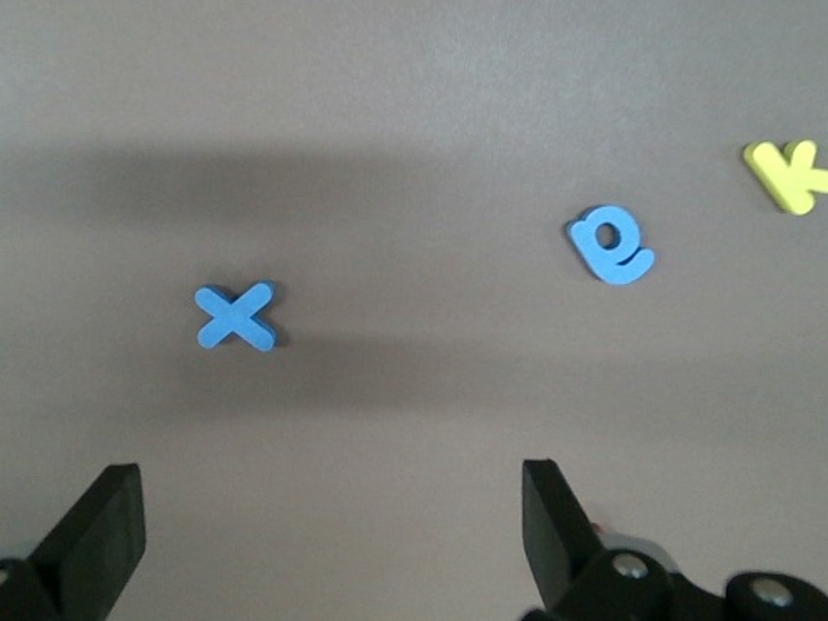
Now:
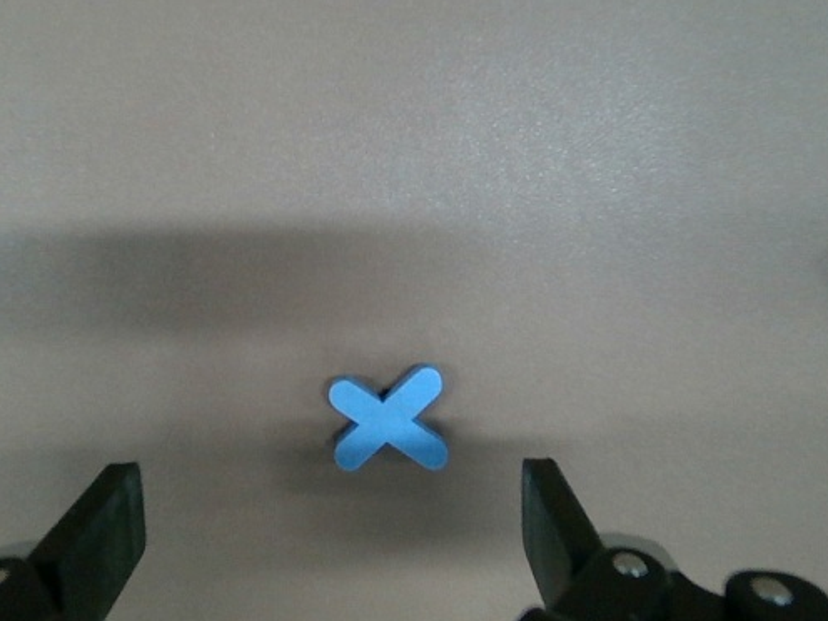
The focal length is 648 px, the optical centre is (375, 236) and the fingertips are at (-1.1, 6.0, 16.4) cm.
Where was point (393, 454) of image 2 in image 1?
[236, 339]
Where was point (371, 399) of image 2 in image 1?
[223, 302]
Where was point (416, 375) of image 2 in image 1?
[254, 287]
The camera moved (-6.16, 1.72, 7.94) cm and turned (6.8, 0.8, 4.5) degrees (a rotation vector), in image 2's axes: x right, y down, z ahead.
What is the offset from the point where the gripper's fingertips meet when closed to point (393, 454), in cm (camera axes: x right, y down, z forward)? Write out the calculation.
Same point in image 1: (236, 339)
Lens distortion: small
With the camera's turn undone = (236, 339) rotated by (-6.8, -0.8, -4.5) degrees = (234, 432)
Disparity in x = 234 − 393 = -159 px
Pixels from centre = 234 − 375 = -141 px
Depth = (focal length × move right − pixels from centre × move ahead) / disparity = (648 × (-6.16) − (-141) × 7.94) / (-159) = (-3991.68 − (-1119.54)) / (-159) = -2872.14 / (-159) = 18.1 cm
Right of the camera = (x − centre x) × depth / focal length = (393 − 375) × 18.1 / 648 = 0.5 cm
Down from the camera = (y − centre y) × depth / focal length = (454 − 236) × 18.1 / 648 = 6.1 cm
From the fingertips = (right, down, depth) − fingertips = (0.5, 6.1, 18.1) − (-1.1, 6.0, 16.4) = (1.6, 0.1, 1.7) cm
Is that point where the fingertips would close? no
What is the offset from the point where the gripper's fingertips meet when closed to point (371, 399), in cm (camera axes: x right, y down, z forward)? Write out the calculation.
Same point in image 1: (223, 302)
Lens distortion: small
With the camera's turn undone = (223, 302) rotated by (-6.8, -0.8, -4.5) degrees = (219, 394)
Disparity in x = 219 − 371 = -152 px
Pixels from centre = 219 − 375 = -156 px
Depth = (focal length × move right − pixels from centre × move ahead) / disparity = (648 × (-6.16) − (-156) × 7.94) / (-152) = (-3991.68 − (-1238.64)) / (-152) = -2753.04 / (-152) = 18.1 cm
Right of the camera = (x − centre x) × depth / focal length = (371 − 375) × 18.1 / 648 = -0.1 cm
Down from the camera = (y − centre y) × depth / focal length = (399 − 236) × 18.1 / 648 = 4.6 cm
From the fingertips = (right, down, depth) − fingertips = (-0.1, 4.6, 18.1) − (-1.1, 6.0, 16.4) = (1.0, -1.4, 1.7) cm
Is that point where the fingertips would close? no
